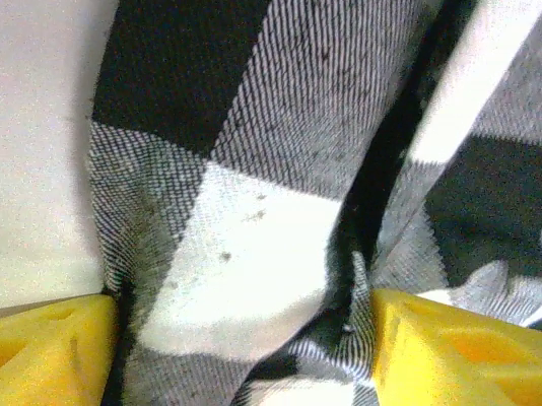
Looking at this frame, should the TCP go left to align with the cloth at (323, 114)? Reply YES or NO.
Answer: NO.
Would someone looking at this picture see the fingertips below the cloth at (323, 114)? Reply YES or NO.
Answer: YES.
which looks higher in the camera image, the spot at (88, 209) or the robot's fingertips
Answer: The spot at (88, 209).
